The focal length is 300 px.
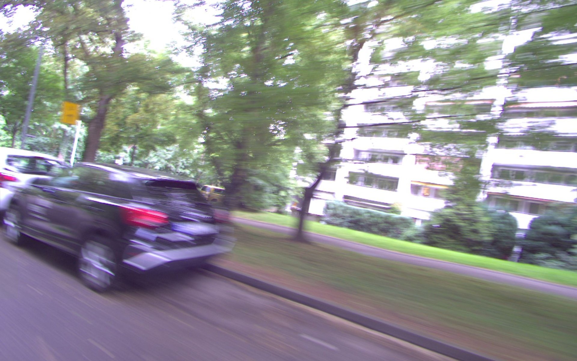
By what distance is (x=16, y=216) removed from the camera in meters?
4.86

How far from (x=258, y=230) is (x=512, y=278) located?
326 inches

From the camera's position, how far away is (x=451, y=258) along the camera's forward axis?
36.2ft

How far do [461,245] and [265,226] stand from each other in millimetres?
12700

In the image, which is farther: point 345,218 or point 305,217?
point 345,218

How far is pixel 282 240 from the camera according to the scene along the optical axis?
9.02 metres

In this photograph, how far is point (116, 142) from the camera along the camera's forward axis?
24.6 metres

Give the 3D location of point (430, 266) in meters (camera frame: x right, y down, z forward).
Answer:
(4.34, 2.33, 9.15)

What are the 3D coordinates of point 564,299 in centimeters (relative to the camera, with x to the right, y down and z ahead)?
(640, 249, 692)

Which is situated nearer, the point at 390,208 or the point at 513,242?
the point at 513,242

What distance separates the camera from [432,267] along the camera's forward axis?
901cm

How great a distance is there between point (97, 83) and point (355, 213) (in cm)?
1853

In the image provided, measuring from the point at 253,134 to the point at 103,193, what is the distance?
10.8 feet

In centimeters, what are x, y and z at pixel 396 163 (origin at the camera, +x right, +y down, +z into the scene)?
(1300, -296, 3624)

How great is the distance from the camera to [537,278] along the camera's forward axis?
9.54 metres

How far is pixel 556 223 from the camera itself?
57.2ft

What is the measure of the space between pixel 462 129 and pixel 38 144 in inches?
1844

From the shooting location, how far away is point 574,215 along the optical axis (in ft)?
56.3

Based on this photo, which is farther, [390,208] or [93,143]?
[390,208]

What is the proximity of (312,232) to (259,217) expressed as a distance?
3.48 metres

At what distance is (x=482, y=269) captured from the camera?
996 cm

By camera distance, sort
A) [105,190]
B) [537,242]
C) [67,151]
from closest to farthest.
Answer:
1. [105,190]
2. [537,242]
3. [67,151]

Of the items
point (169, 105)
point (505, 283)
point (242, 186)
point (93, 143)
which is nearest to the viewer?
point (505, 283)
